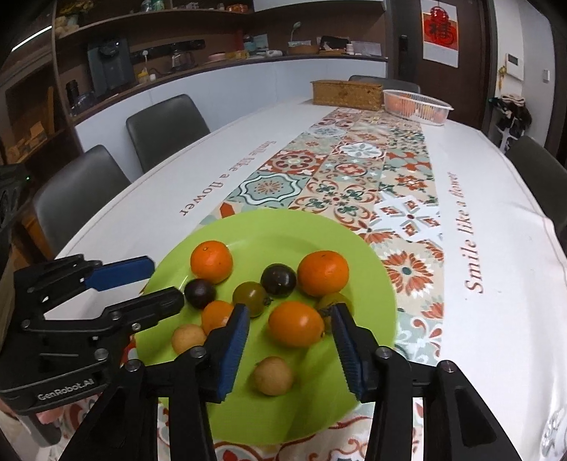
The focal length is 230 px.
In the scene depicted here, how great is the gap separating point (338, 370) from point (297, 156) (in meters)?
0.359

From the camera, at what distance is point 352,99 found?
0.693 m

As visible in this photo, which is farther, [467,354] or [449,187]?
[449,187]

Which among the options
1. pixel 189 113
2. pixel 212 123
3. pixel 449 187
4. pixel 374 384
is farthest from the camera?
pixel 212 123

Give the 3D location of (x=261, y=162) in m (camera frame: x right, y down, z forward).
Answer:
(-0.040, -0.123, 0.399)

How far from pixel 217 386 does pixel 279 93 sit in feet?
6.608

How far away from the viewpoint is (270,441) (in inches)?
3.51

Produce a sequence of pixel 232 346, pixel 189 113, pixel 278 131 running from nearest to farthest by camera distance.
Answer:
pixel 232 346 → pixel 278 131 → pixel 189 113

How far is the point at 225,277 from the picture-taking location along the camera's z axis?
195 mm

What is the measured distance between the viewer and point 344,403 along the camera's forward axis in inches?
4.09

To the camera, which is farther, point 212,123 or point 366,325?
point 212,123

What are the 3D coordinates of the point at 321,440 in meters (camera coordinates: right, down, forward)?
(0.024, 0.135, 0.099)

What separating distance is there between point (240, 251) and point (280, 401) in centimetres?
14.7

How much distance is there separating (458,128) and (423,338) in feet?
2.732

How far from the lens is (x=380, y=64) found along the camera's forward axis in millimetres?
1210

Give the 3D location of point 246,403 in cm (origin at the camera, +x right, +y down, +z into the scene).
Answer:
(-2.6, 11.1, 11.6)

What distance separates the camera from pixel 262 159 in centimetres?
41.0

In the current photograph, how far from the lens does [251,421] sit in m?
0.103

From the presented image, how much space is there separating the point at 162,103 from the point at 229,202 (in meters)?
0.884

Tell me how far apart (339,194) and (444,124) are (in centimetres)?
64.9

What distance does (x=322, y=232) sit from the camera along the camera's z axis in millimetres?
219

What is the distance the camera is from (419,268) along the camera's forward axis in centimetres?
19.2

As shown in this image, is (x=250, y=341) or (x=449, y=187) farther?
(x=449, y=187)
